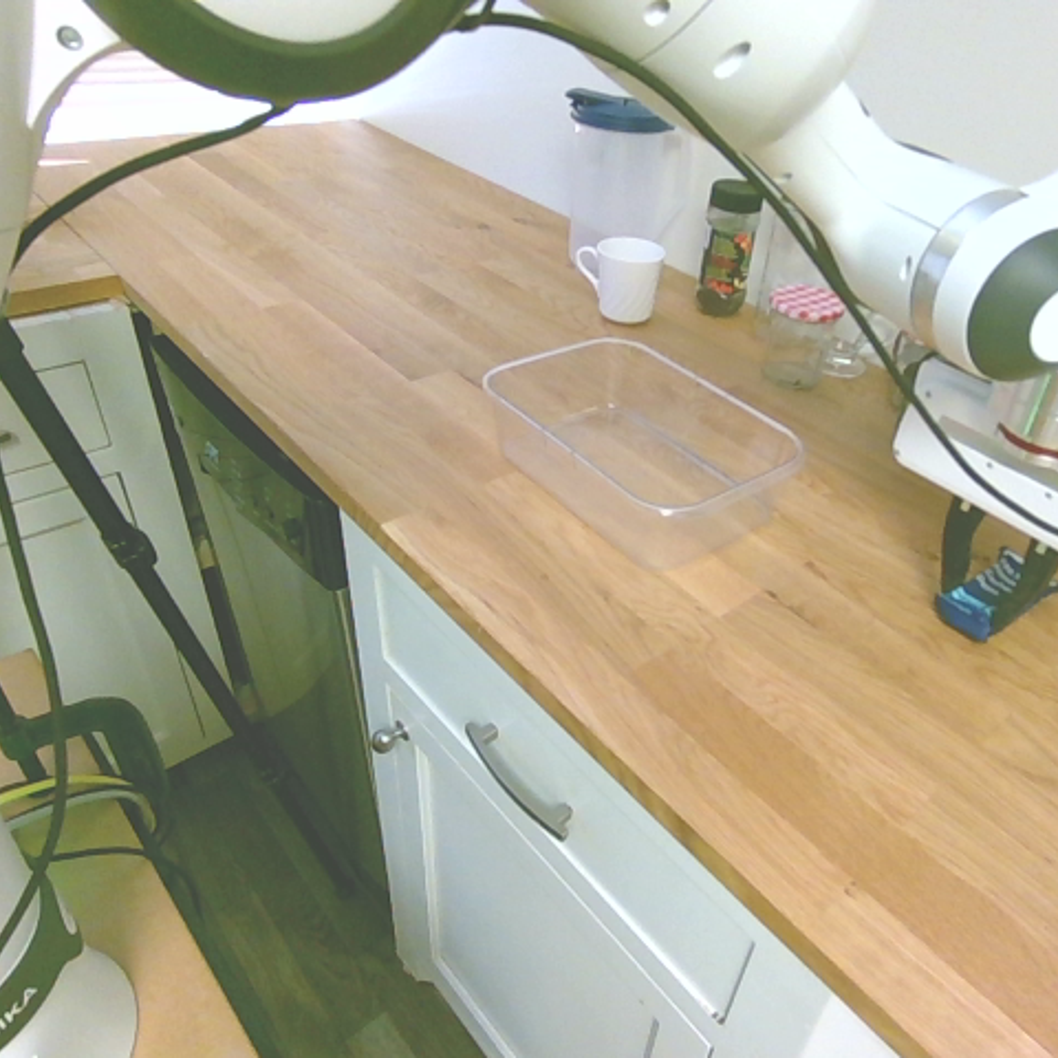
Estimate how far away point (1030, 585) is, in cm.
60.5
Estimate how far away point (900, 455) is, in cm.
64.7
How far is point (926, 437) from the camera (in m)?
0.623
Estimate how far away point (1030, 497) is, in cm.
57.5
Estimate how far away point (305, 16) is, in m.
0.194
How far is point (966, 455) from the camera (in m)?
0.603
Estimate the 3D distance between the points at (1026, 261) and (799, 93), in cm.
17.3
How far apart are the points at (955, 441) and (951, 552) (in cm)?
9.1
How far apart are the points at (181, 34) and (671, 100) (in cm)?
17.5
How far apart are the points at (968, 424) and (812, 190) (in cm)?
21.5
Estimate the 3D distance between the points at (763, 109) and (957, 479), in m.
0.374
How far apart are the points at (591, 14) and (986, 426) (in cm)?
40.1
